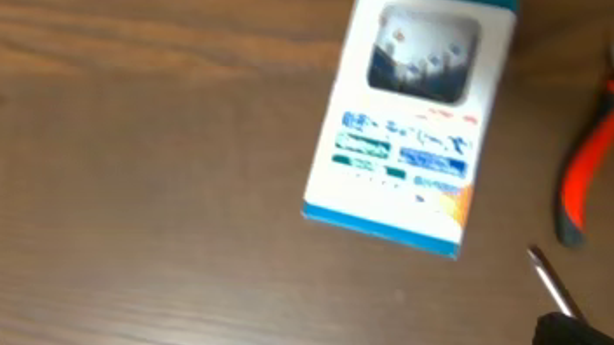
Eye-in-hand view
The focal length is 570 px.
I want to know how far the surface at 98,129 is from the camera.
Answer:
32.0 cm.
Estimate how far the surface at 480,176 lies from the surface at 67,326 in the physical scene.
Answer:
24.0 cm.
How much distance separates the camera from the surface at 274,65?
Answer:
31.3 cm.
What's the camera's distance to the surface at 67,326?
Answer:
31.2 cm.
